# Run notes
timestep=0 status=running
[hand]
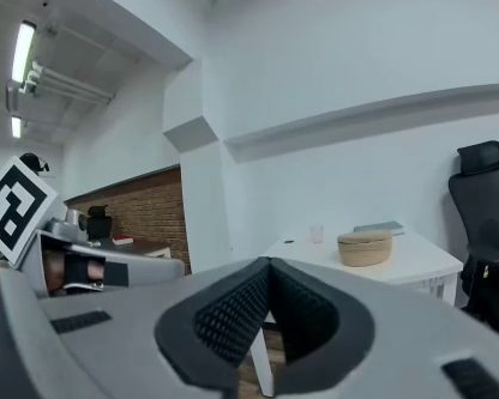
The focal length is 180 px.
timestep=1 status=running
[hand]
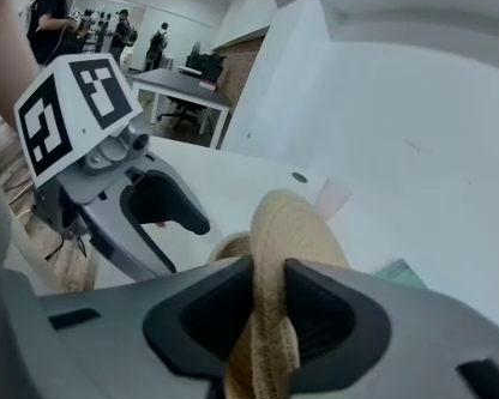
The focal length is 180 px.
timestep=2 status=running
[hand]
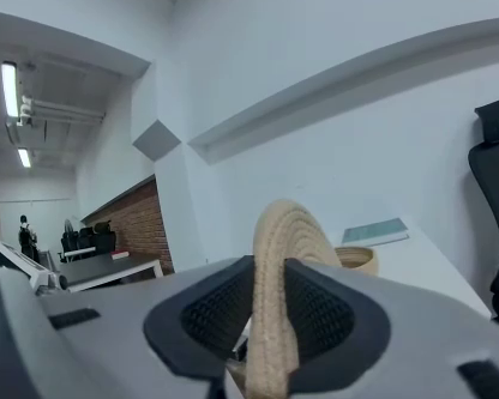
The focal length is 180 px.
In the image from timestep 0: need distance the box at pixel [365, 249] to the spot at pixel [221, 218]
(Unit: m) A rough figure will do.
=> about 0.9 m
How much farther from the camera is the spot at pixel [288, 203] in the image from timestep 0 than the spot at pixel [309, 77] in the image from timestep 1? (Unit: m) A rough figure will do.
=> 0.5 m
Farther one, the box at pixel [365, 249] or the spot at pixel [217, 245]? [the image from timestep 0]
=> the spot at pixel [217, 245]
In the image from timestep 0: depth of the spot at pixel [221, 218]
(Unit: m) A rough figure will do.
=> about 1.3 m
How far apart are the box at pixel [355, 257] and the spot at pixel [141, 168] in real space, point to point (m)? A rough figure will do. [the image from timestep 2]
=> about 1.9 m
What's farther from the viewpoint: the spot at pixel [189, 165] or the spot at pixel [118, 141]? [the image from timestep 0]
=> the spot at pixel [118, 141]
